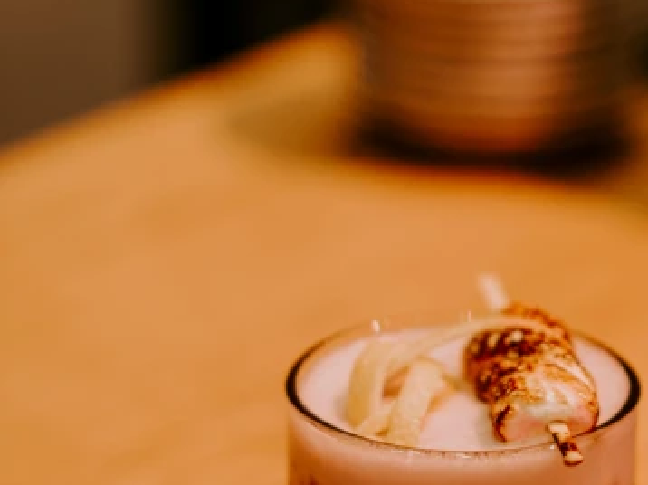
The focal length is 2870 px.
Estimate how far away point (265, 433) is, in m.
0.865
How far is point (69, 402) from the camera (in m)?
0.884
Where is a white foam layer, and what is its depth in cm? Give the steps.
Pixel: (457, 462)
Edge pixels: (290, 451), (630, 473)
Apparent span = √((630 − 290)² + (473 − 451)²) = 341 px
Actual span ≈ 7.7 cm
Depth = focal length × actual span ÷ apparent span = 2870 × 7.7 ÷ 341 = 64.8 cm
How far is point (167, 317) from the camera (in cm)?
96.0
